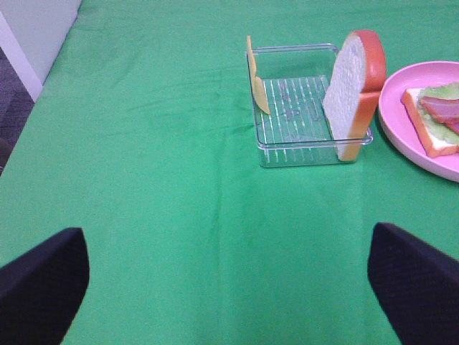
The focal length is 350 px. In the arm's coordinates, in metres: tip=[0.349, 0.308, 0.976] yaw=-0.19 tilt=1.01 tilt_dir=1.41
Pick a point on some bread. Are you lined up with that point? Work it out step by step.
Bread: pixel (359, 75)
Going straight down, the gripper lands: below the picture
Offset right in the picture ≈ 0.134 m
Offset up in the picture ≈ 0.241 m
Picture right, in the arm's axes = (cos(yaw), sin(yaw)) = (cos(-0.19), sin(-0.19)) = (0.982, -0.189)
Picture up, in the arm's axes = (-sin(yaw), cos(yaw)) = (0.189, 0.982)
Move = offset right · picture right + offset up · picture up = 0.134 · (0.982, -0.189) + 0.241 · (0.189, 0.982) = (0.177, 0.211) m
New position = tip + move = (0.349, 0.308) + (0.177, 0.211) = (0.526, 0.519) m
Distance to move = √(0.177² + 0.211²) = 0.275 m
Lined up (within 0.02 m)? 0.275 ≥ 0.02, so no
